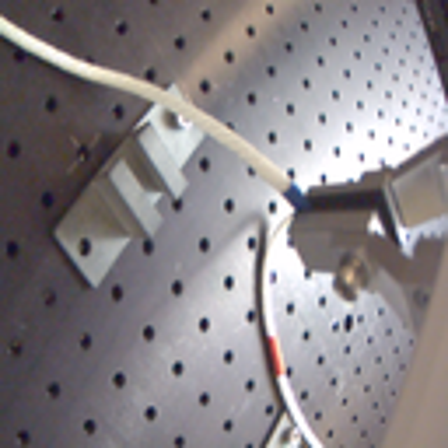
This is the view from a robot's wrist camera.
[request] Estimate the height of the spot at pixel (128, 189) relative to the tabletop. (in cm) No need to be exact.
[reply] ~3 cm
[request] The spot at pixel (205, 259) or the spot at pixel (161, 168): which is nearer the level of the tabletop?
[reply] the spot at pixel (205, 259)
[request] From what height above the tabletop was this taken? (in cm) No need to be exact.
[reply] ~18 cm
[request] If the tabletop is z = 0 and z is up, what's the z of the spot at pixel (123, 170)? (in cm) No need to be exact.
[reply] ~3 cm
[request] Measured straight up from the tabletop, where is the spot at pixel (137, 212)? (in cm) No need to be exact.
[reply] ~3 cm
